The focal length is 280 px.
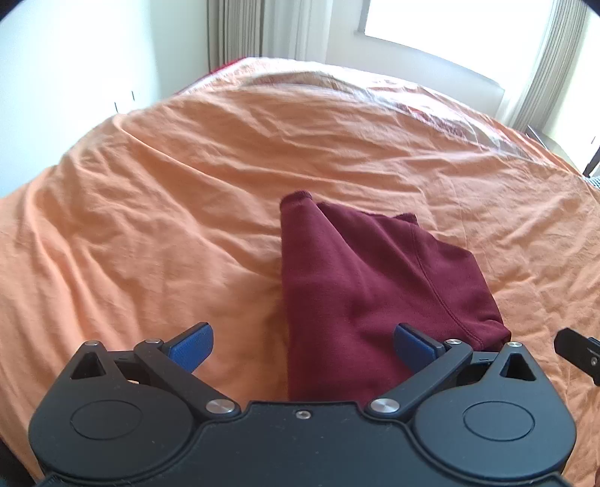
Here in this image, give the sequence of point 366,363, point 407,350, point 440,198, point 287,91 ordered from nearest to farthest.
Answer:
point 407,350, point 366,363, point 440,198, point 287,91

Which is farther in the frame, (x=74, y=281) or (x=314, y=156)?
(x=314, y=156)

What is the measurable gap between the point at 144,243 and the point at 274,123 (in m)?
0.300

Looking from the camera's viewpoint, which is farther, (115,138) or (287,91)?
(287,91)

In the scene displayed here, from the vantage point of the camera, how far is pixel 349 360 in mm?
216

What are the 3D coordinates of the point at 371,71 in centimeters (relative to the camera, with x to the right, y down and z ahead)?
(59.8, -164.9, 203.3)

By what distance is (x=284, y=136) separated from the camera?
0.441m

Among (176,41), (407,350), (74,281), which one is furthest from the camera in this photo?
(176,41)

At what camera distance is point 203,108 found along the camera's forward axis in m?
0.467

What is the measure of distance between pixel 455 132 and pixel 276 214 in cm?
58.4

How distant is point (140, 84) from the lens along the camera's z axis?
4.761 ft

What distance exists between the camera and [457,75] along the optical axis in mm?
1818

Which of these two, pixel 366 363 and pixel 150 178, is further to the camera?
pixel 150 178

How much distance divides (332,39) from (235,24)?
877 mm

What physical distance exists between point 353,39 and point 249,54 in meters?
0.942

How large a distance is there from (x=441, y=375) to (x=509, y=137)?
1443mm

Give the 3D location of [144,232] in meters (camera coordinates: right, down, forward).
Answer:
(-0.204, -0.032, 0.318)

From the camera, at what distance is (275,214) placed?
0.379 m

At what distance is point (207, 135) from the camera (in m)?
0.443

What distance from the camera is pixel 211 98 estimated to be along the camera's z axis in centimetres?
48.9

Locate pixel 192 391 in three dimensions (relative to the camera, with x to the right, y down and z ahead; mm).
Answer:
(-30, 36, 65)

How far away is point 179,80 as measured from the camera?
184.9 centimetres

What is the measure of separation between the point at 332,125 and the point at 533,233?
441 mm
